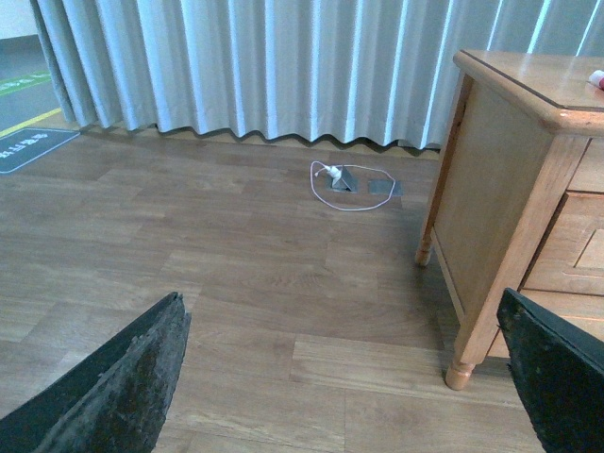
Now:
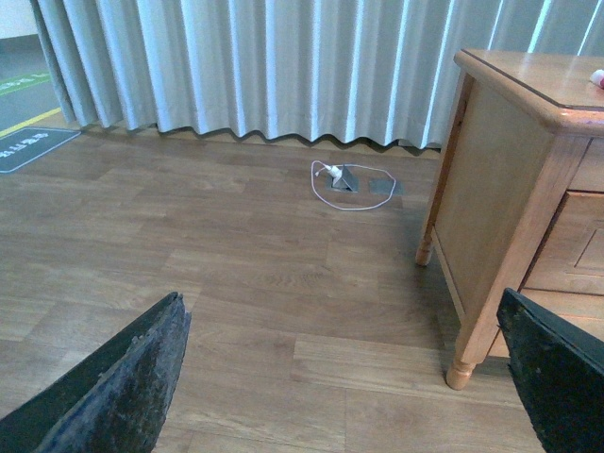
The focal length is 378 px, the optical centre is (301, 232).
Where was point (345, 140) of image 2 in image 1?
[345, 140]
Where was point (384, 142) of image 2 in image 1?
[383, 143]
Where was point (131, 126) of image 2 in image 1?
[131, 127]
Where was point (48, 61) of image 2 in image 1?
[48, 62]
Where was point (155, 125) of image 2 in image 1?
[154, 125]
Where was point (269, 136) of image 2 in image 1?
[268, 136]
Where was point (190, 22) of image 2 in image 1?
[189, 22]
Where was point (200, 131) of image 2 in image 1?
[200, 131]
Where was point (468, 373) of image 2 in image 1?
[467, 373]
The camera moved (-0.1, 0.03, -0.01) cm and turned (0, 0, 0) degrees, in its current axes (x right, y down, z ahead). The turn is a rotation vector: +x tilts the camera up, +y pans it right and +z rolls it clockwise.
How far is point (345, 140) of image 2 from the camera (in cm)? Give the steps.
Same point in image 1: (345, 140)
Lens distortion: small
Corrected for the turn = (345, 140) rotated by (0, 0, 0) degrees = (345, 140)
Parallax in x = 345 − 345 = 0 px, too small to triangulate
Depth by eye ≈ 167.1 cm
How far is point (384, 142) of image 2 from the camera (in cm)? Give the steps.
Same point in image 1: (383, 143)
Lens distortion: small
Corrected for the turn = (383, 143) rotated by (0, 0, 0) degrees = (383, 143)
Parallax in x = 383 − 384 = -1 px, too small to triangulate
Depth by eye ≈ 167.2 cm
